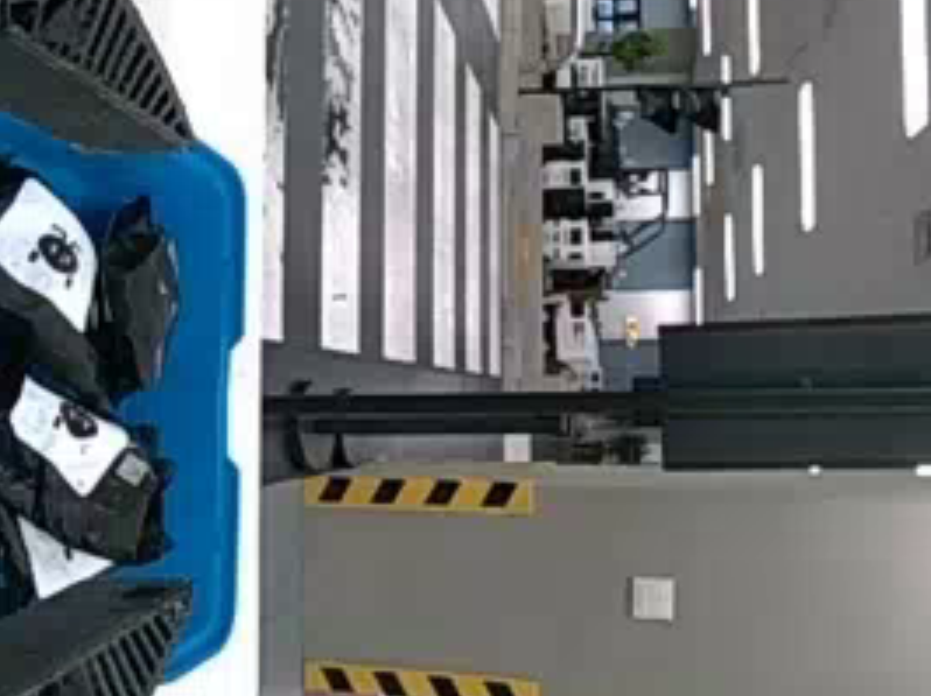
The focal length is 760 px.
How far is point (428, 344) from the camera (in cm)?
432.0
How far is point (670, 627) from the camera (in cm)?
234.6
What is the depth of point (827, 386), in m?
1.636
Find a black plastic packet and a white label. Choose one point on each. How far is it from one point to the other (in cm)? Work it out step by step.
Black plastic packet: pixel (134, 274), depth ≈ 43.3 cm
White label: pixel (40, 243), depth ≈ 38.1 cm
Difference across the image ≈ 2.7 cm
Depth difference = 43.3 - 38.1 = 5.2 cm
Straight-line distance = √(difference across the image² + depth difference²) = √(2.7² + 5.2²) = 5.9 cm
